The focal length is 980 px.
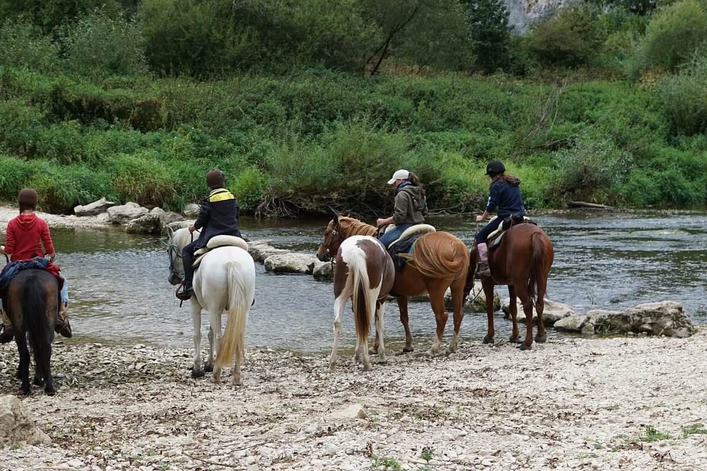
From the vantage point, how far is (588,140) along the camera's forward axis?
42.8 metres

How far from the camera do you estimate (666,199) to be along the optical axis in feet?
136

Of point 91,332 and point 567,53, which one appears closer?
point 91,332

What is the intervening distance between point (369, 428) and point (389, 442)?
0.48m

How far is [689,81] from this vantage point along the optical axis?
160ft

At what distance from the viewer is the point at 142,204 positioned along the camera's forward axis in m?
32.1

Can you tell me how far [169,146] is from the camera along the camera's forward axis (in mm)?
36725

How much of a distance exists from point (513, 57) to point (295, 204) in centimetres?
3863

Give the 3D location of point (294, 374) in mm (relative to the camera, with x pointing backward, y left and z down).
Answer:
(-13038, 785, 1844)

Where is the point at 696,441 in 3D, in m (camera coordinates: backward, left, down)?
(-8.91, -3.00, 1.80)

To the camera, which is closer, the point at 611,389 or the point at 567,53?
the point at 611,389

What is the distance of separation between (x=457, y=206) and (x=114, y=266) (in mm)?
15799

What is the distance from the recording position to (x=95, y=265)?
22.2m

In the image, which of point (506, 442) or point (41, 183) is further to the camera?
point (41, 183)

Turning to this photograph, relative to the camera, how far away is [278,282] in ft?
69.9

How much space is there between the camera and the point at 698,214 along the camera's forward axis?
36985 millimetres

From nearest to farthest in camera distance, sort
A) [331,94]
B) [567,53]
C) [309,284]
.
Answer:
[309,284] < [331,94] < [567,53]

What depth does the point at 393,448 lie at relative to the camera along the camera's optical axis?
28.4 feet

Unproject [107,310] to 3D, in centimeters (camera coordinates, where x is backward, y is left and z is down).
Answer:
(-1757, 448, 136)

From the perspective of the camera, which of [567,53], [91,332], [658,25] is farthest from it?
[567,53]

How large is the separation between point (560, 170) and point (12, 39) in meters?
25.9

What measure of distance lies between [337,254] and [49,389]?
4.26 metres

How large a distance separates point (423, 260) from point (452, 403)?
13.1 feet
